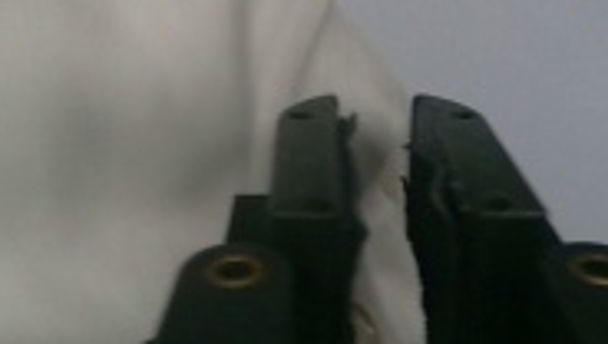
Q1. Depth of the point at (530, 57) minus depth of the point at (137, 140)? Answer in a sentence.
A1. In this image, the point at (530, 57) is behind the point at (137, 140) by roughly 40 mm.

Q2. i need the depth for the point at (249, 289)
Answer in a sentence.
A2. The camera sees the point at (249, 289) at a depth of 68 mm.

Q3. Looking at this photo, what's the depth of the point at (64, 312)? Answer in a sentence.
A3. The point at (64, 312) is at a depth of 118 mm.

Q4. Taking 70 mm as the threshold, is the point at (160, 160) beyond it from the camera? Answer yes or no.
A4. yes

